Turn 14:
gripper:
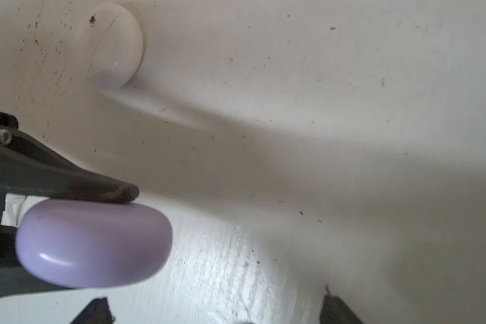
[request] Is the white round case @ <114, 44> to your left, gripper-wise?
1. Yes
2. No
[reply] 1
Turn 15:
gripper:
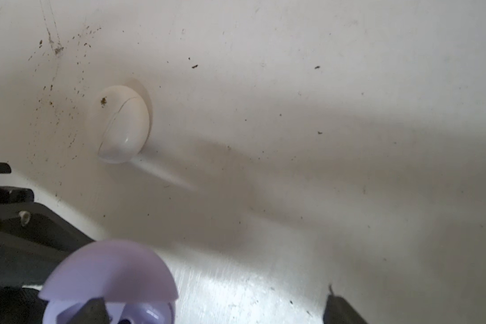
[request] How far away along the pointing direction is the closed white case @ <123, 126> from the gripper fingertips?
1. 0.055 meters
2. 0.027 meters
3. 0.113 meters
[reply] 3
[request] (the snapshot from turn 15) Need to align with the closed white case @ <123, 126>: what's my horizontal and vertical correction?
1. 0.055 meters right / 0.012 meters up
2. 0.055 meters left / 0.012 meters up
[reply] 2
